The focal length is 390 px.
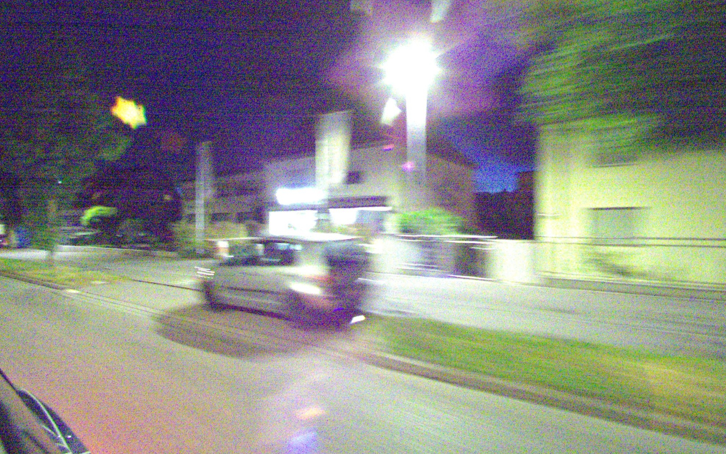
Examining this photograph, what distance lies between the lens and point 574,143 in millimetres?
14895

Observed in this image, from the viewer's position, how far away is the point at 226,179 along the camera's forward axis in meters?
33.5

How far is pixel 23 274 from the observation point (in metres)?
13.3

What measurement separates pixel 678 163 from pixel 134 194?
55.1 m

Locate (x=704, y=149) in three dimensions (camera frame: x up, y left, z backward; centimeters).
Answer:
(245, -1108, -1271)

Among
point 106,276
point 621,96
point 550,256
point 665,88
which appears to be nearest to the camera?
point 665,88

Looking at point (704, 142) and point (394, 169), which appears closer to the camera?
point (704, 142)

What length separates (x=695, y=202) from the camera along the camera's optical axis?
1284 centimetres

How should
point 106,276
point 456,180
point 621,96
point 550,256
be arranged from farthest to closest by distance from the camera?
1. point 456,180
2. point 106,276
3. point 550,256
4. point 621,96

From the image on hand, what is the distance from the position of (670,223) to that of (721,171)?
2.06 meters

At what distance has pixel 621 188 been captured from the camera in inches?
552

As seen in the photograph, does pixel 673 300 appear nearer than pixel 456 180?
Yes

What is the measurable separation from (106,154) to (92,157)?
5.76 feet

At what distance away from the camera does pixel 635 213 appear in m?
13.9

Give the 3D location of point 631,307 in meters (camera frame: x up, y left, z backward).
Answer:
(-1.41, -4.82, -7.03)

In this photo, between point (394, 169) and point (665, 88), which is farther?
point (394, 169)

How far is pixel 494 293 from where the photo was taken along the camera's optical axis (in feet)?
28.3

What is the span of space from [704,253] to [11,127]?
2381 centimetres

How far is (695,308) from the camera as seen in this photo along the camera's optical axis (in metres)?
6.90

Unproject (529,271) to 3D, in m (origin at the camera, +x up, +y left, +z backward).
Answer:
(-1.08, -4.20, -9.84)

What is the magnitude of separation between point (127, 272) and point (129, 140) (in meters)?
4.60

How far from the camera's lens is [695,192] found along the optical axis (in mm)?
12832

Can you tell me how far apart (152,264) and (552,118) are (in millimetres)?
17482
